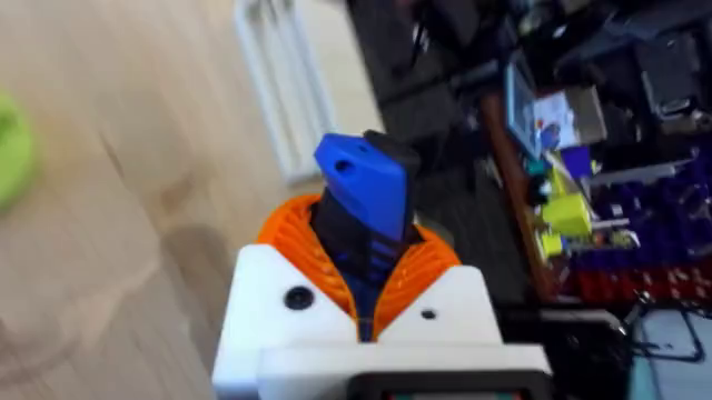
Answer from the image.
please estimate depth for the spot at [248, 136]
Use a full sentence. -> The camera is separated from the spot at [248, 136] by 38.0 centimetres.
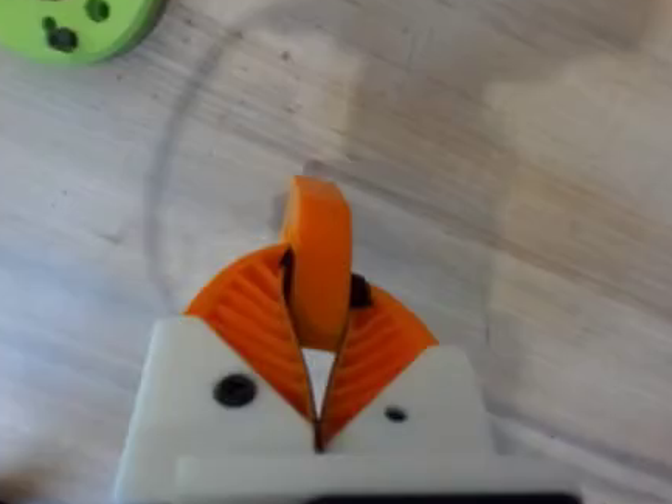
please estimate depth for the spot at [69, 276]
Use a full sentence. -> The camera is separated from the spot at [69, 276] by 29.0 centimetres.
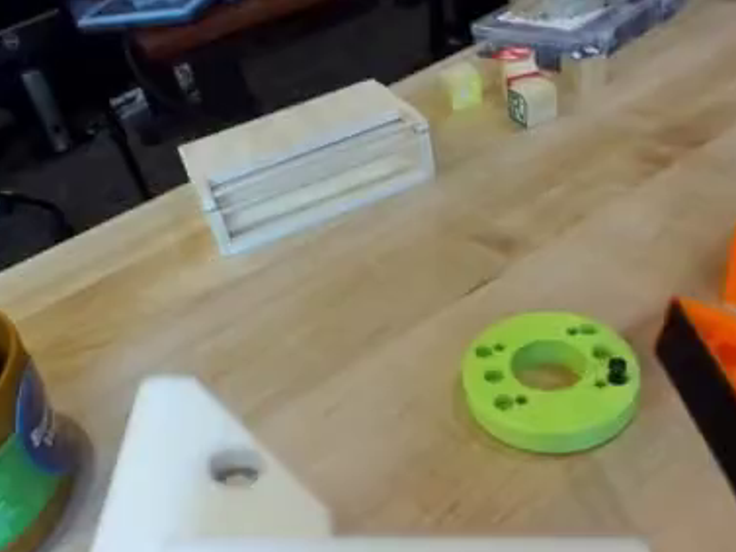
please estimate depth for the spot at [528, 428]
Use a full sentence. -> The camera is separated from the spot at [528, 428] by 34.9 centimetres.
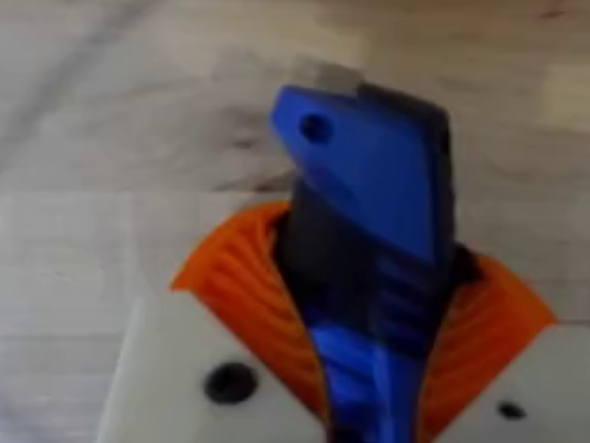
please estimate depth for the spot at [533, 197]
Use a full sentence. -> The camera is separated from the spot at [533, 197] by 23.0 centimetres.
